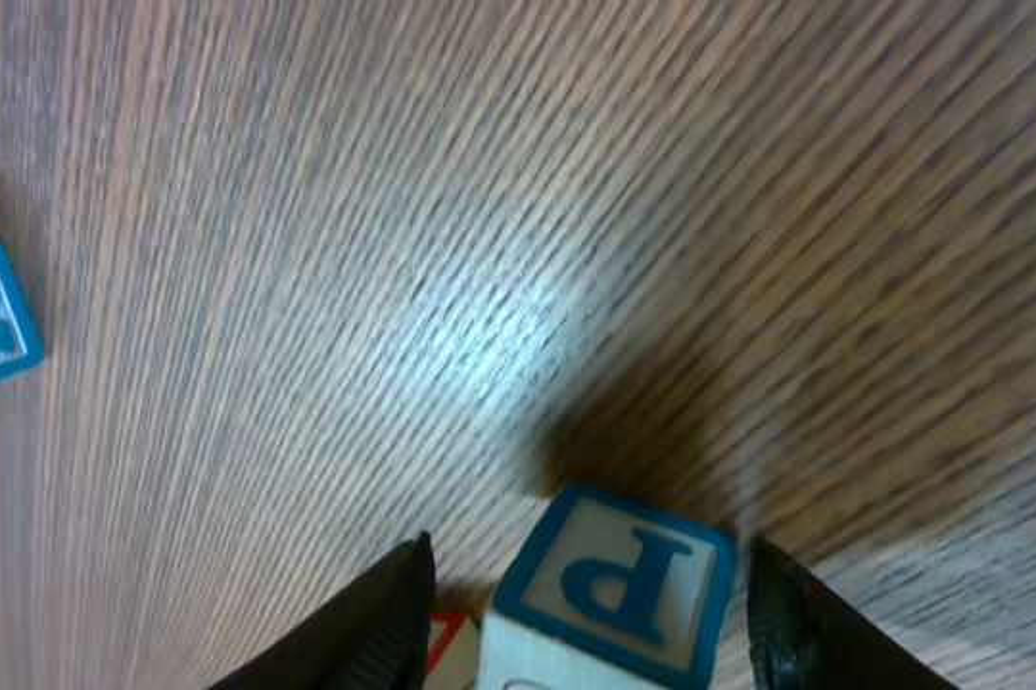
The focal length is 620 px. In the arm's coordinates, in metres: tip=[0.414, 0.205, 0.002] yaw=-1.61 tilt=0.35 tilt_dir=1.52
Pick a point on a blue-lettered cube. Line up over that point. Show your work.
Blue-lettered cube: pixel (616, 587)
Spot straight below the gripper: (589, 571)
Error right in the image ≈ 0.007 m
Error up in the image ≈ 0.006 m (measured parallel to the ground, though from here the point appears below the landing spot)
Image right, in the arm's axes = (cos(yaw), sin(yaw)) = (cos(-1.61), sin(-1.61)) = (-0.039, -0.999)
Image up, in the arm's axes = (-sin(yaw), cos(yaw)) = (0.999, -0.039)
Move = error right × image right + error up × image up = 0.007 × (-0.039, -0.999) + 0.006 × (0.999, -0.039) = (0.006, -0.007) m
Goal = tip + move = (0.414, 0.205) + (0.006, -0.007) = (0.420, 0.198) m
Distance to move = √(0.006² + (-0.007)²) = 0.009 m
Lined up to begin with (within 0.02 m)? 0.009 < 0.02, so yes
